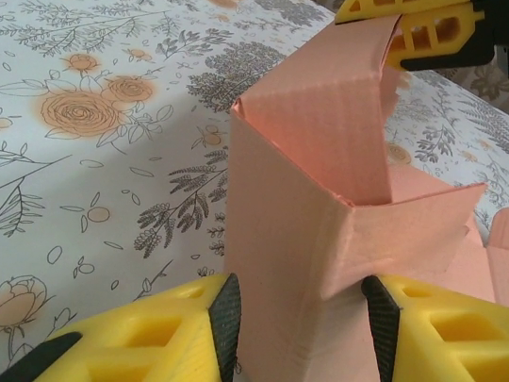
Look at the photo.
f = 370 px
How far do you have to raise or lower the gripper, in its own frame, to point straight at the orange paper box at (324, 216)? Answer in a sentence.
Seen from the wrist camera, the orange paper box sits off the gripper axis vertically, at 2.5 cm up.
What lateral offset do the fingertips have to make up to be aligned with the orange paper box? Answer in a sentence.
Taken left-right from the claw, the orange paper box is located 0.4 cm right.
